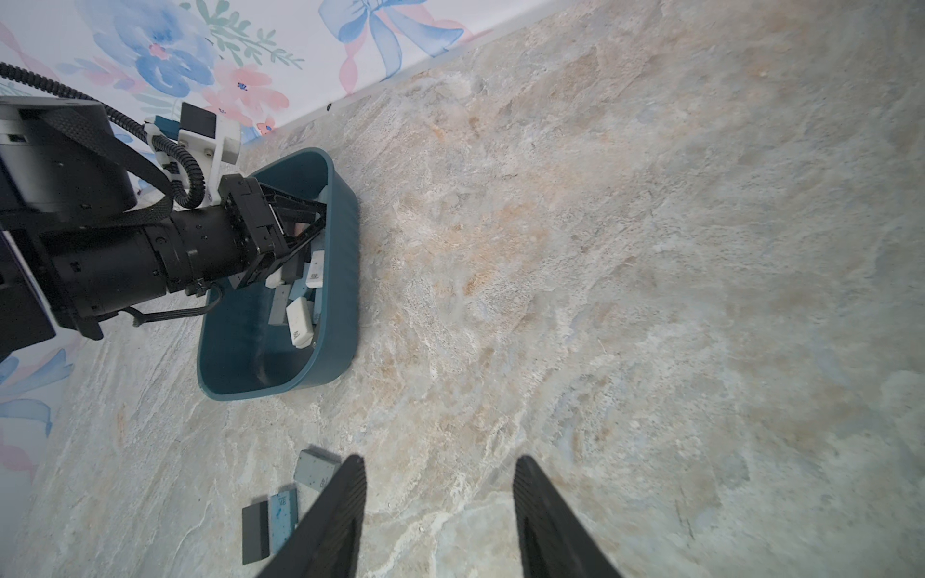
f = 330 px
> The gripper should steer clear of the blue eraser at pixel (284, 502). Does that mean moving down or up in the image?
up
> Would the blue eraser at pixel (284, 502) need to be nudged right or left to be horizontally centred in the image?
right
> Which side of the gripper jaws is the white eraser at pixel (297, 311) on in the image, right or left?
left
